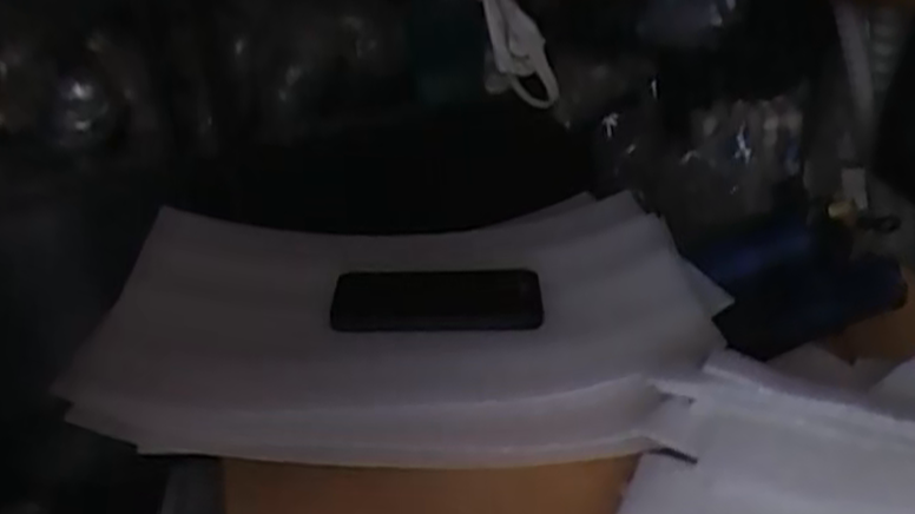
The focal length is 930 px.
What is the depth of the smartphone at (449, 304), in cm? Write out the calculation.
Edges: (331, 302), (541, 300)
Physical span across the line of sight: about 15.6 cm
Apparent span = sqrt((541 - 331)^2 + (302 - 300)^2) = 210 px
Distance = focal length * physical span / apparent span = 930 * 15.6 / 210 = 69.1 cm
